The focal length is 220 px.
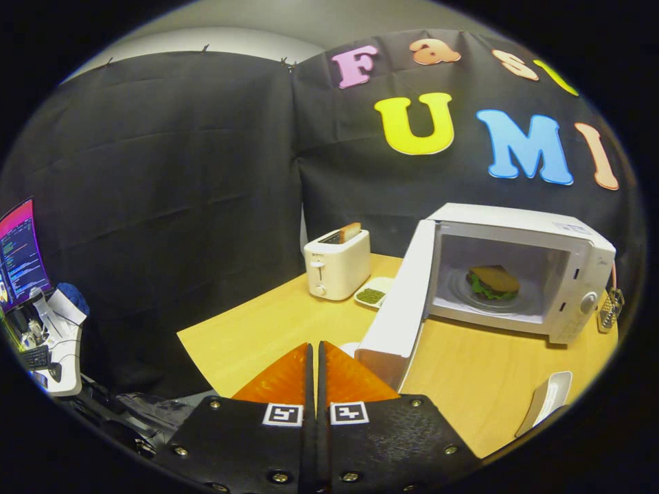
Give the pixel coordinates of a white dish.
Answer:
[547,398]

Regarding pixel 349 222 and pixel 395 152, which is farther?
pixel 349 222

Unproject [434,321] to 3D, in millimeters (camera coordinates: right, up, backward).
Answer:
(238, -187, -438)

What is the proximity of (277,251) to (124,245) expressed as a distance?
0.697 metres

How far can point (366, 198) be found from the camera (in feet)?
3.017

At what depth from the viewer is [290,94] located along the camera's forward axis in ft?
2.987

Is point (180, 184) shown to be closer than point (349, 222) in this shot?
Yes

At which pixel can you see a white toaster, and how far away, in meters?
(338, 264), 0.554 meters

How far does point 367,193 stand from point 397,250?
0.977 feet

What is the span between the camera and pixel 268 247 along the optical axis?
1.018m

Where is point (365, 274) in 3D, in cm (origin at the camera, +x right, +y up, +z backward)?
(11.2, -9.5, -68.2)

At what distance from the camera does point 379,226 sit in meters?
0.918

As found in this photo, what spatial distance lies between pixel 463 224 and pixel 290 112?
1049mm

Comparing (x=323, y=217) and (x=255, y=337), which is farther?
(x=323, y=217)

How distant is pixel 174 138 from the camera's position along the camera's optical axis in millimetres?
598

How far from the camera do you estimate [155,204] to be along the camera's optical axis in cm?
61.2

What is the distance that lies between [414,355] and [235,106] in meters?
1.157

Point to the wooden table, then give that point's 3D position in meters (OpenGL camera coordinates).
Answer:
[475, 384], at (0.240, -0.247, -0.234)

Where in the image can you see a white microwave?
(564, 274)

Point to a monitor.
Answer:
(18, 254)

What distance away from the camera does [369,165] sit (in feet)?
2.835

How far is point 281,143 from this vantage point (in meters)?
0.959
